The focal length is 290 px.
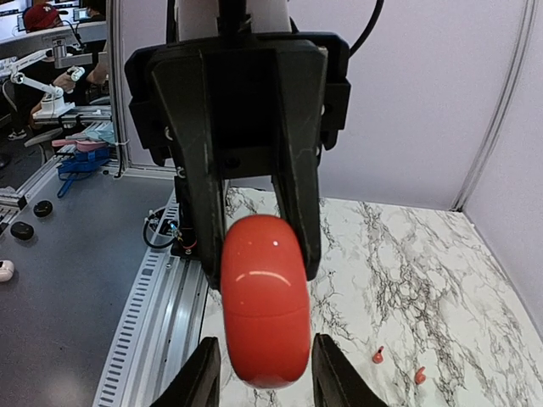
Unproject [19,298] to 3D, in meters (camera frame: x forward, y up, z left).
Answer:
(0.366, -0.170, 0.430)

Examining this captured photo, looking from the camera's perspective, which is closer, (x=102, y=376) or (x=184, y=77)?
(x=184, y=77)

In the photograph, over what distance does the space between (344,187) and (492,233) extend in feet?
1.521

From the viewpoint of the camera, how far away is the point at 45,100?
957 mm

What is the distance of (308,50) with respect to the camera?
0.318 feet

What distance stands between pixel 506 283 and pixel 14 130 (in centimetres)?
416.6

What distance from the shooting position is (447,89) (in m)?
0.620

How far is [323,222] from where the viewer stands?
2.125 ft

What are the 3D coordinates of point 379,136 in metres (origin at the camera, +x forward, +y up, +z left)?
(0.704, 0.170, -0.298)

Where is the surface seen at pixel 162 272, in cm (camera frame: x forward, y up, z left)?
(47.9, -12.3, 17.7)

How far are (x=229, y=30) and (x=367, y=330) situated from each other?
460 mm

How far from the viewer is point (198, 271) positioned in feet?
1.620

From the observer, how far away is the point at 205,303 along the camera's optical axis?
444mm

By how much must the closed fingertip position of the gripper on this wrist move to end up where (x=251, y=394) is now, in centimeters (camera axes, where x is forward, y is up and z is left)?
(23.3, -20.1, 1.8)

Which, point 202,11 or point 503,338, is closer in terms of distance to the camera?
point 202,11

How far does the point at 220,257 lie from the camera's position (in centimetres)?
7.5

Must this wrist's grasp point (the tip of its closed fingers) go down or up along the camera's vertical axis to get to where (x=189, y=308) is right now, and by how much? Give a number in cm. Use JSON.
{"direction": "down", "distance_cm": 11.5}

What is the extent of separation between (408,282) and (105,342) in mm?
547

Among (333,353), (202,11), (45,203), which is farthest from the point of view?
(45,203)

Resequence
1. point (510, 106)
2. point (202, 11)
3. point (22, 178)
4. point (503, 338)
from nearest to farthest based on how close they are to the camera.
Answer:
1. point (202, 11)
2. point (503, 338)
3. point (510, 106)
4. point (22, 178)

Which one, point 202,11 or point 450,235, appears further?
point 450,235

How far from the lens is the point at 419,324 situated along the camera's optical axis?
0.436m

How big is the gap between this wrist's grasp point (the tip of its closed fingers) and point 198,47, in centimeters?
11.7

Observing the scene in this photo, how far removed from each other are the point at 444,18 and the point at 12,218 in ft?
3.747

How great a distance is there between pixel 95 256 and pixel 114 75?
423 millimetres

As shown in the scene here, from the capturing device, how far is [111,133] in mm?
855

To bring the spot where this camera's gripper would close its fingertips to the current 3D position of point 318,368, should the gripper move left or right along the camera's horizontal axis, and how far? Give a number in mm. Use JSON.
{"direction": "right", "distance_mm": 17}
